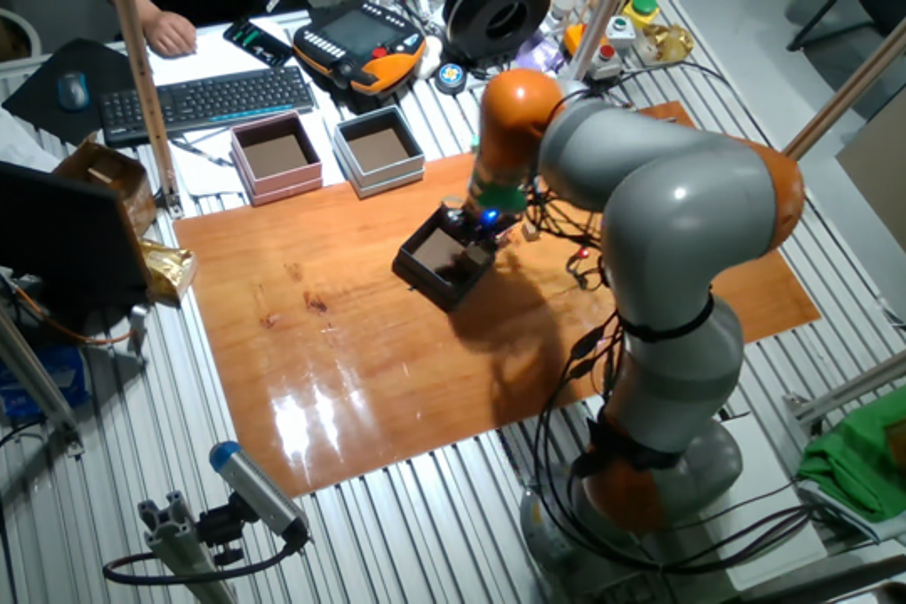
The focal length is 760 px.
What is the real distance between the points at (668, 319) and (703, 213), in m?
0.12
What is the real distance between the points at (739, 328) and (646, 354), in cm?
10.4
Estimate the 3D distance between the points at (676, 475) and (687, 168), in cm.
38.3
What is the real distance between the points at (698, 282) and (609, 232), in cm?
10.4
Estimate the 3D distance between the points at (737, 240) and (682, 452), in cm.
28.5
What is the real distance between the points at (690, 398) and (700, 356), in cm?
6.0
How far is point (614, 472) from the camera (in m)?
0.94
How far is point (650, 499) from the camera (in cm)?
93.5
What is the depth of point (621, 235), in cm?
77.7
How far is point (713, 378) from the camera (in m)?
0.86
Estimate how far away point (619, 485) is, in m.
0.94
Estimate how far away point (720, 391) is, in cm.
87.3
